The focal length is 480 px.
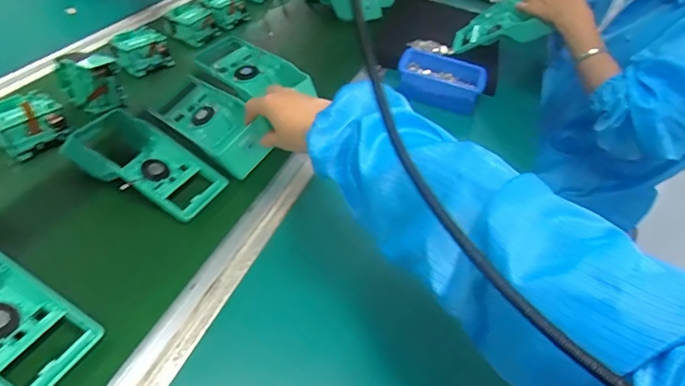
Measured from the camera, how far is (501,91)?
2.990 feet

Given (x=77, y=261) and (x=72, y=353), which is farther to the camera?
(x=77, y=261)

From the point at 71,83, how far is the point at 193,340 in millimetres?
424

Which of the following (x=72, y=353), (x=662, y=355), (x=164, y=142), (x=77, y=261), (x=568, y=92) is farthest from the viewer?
(x=568, y=92)

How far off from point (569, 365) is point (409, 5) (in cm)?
102.8

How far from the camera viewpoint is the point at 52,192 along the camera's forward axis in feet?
1.858

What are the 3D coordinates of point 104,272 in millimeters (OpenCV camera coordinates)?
(-258, 86, 529)

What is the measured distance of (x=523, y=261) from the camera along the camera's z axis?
0.936 ft

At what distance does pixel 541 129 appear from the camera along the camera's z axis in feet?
3.069

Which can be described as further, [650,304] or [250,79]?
[250,79]

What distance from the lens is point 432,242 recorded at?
14.07 inches

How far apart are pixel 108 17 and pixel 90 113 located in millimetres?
464

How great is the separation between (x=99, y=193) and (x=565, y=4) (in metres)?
0.744

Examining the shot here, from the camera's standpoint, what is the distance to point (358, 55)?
3.573ft

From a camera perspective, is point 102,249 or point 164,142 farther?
point 164,142

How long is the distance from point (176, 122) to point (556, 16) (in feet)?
2.107

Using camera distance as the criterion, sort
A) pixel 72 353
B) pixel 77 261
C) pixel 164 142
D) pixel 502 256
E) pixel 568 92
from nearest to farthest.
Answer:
1. pixel 502 256
2. pixel 72 353
3. pixel 77 261
4. pixel 164 142
5. pixel 568 92

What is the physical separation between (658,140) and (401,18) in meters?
0.665

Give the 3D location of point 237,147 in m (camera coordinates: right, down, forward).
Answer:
(-0.131, -0.057, 0.604)

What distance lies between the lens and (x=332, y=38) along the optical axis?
1098 mm

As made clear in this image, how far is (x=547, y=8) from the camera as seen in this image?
801 mm

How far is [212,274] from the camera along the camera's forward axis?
0.510 metres

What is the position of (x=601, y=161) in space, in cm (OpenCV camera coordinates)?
(49.6, -6.0, 90.2)
